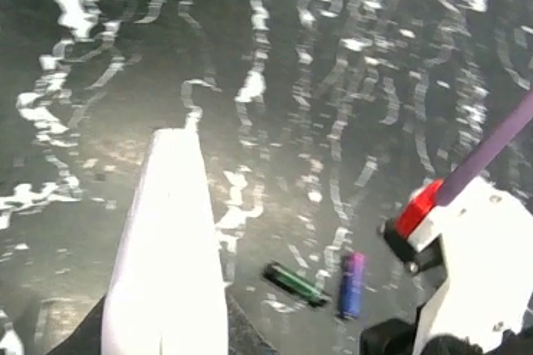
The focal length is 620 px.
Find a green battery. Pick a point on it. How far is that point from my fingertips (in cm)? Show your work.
Where the fingertips would meet: pixel (170, 301), depth ≈ 14.9 cm
Green battery: pixel (277, 275), depth ≈ 38.4 cm
Ahead = object depth - fingertip depth = 38.4 - 14.9 = 23.5 cm
Right of the fingertips ≈ 6.3 cm
Down from the fingertips ≈ 1.2 cm
Total distance = sqrt(ahead^2 + right^2 + down^2) = sqrt(23.5^2 + 6.3^2 + 1.2^2) = 24.4 cm
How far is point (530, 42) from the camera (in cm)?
53.2
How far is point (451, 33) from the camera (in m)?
0.502
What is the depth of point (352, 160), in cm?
43.4
